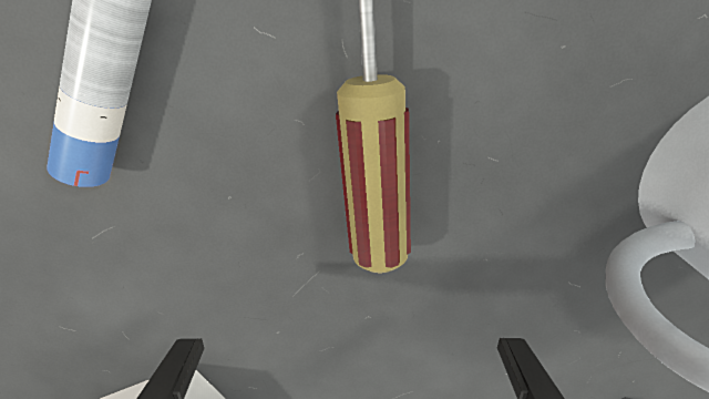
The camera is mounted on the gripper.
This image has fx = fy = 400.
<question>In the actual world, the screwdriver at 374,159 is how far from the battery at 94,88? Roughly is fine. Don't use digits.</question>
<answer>Nine centimetres.</answer>
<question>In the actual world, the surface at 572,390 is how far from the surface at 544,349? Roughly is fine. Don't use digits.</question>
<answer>Four centimetres.</answer>
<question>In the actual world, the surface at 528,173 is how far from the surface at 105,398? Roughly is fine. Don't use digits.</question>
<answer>Twenty-three centimetres.</answer>
